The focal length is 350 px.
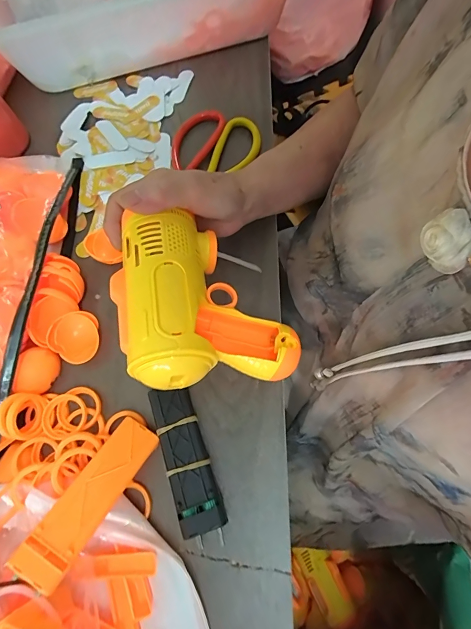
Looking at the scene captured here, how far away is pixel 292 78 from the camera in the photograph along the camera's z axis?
74.3cm

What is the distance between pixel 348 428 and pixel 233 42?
0.444 metres

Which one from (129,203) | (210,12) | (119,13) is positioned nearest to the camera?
(129,203)

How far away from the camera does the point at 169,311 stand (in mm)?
223

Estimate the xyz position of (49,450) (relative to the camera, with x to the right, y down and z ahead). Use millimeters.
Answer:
(-153, 111, 289)

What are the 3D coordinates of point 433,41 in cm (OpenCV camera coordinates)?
(11.7, -16.1, 20.8)

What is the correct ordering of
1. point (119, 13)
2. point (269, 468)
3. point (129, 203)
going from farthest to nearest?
point (119, 13)
point (269, 468)
point (129, 203)

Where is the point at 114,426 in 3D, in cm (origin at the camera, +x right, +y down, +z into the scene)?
(-10.0, 9.2, 29.0)

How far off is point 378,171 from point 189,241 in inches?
5.26

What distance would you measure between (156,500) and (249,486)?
0.250 feet

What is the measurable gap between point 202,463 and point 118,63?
431 mm

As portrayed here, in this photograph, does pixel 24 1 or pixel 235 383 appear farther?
pixel 24 1

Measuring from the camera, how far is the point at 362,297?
218 mm

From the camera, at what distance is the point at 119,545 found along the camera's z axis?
252 millimetres

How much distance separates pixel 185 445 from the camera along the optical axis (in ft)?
0.875

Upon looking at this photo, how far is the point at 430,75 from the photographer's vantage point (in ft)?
0.654

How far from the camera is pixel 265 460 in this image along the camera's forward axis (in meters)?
0.281

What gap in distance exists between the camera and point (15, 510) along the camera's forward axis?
10.46 inches

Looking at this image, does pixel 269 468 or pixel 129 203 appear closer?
pixel 129 203

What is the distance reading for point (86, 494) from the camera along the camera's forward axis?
0.783 ft

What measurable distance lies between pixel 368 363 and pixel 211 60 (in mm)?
414

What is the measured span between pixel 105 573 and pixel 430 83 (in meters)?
0.373
